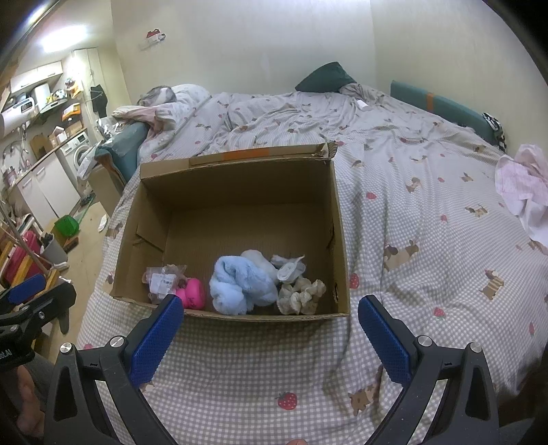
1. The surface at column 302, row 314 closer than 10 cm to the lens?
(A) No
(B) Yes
(A)
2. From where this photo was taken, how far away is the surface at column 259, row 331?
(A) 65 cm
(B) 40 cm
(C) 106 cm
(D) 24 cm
(D)
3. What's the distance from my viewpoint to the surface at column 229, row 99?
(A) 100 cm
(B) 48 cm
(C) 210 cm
(A)
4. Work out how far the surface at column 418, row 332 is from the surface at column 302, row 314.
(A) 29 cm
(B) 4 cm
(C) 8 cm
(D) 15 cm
(D)
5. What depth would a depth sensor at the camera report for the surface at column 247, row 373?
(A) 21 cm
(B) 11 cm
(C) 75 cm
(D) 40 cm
(A)
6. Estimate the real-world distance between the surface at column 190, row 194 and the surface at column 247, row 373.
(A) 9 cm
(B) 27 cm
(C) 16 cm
(B)
